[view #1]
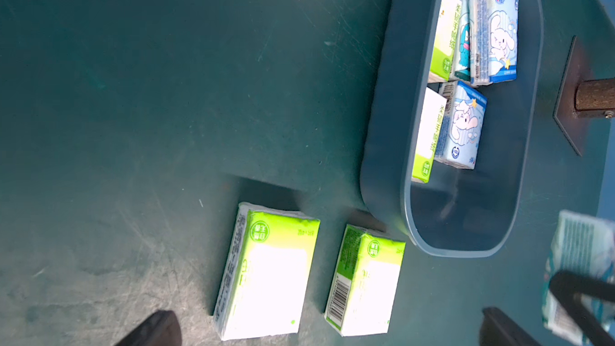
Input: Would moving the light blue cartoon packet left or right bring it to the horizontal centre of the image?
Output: left
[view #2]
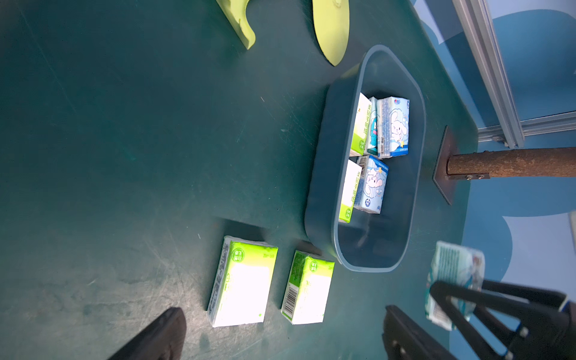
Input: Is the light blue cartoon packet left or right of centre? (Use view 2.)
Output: right
